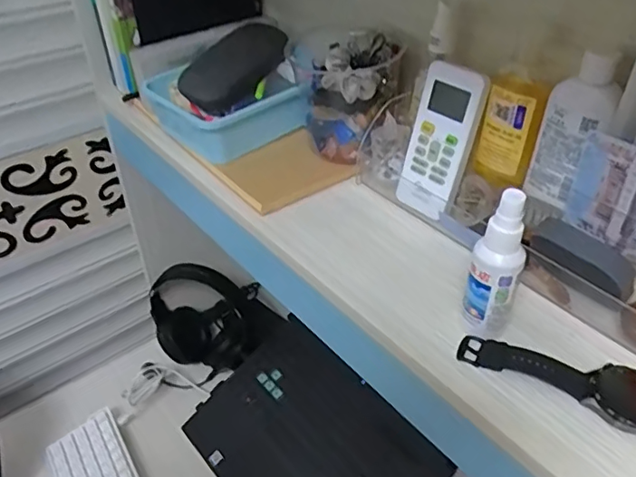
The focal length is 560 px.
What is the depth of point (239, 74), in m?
0.594
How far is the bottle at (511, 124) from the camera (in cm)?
46.4
